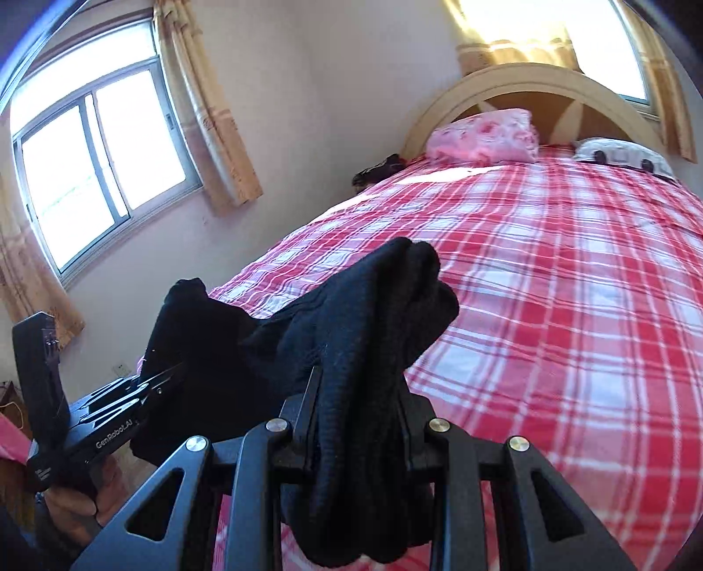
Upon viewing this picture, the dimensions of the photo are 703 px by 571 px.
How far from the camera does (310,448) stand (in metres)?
0.072

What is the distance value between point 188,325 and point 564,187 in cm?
92.1

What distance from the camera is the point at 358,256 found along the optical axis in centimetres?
53.0

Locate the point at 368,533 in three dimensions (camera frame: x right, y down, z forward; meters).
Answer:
(0.005, 0.077, 0.065)

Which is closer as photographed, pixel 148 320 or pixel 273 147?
pixel 148 320

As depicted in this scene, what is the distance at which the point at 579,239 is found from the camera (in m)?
0.350

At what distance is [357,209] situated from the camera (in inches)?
32.68

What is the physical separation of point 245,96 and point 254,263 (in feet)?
4.533

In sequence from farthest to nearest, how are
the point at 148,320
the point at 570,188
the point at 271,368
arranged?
the point at 148,320, the point at 570,188, the point at 271,368

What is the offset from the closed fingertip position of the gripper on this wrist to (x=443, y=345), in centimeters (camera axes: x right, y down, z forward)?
(9.7, 1.2, 15.6)

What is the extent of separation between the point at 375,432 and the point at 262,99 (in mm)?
1960

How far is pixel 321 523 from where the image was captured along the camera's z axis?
6.1 cm

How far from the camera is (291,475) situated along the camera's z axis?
6.5cm

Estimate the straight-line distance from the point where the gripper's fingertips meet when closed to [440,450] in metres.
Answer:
0.066

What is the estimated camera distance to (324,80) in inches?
63.27

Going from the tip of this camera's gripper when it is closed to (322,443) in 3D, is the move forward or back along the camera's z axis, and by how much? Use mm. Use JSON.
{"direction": "back", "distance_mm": 55}

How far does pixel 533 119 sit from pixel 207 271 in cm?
207.0

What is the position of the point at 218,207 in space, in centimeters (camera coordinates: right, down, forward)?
(-74.1, -51.7, 126.7)

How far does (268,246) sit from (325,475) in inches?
65.73

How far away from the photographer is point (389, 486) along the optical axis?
7.6cm

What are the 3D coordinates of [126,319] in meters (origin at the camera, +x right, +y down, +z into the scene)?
(-1.174, 0.089, 1.020)

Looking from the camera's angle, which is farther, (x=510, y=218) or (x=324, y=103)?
(x=324, y=103)

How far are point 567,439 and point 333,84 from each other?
7.742ft

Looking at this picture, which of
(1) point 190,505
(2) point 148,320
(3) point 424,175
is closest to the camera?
(1) point 190,505

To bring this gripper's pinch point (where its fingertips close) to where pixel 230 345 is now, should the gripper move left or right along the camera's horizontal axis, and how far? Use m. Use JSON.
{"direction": "left", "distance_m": 0.109}

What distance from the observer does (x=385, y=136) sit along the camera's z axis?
1699 mm

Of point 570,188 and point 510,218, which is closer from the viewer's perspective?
point 510,218
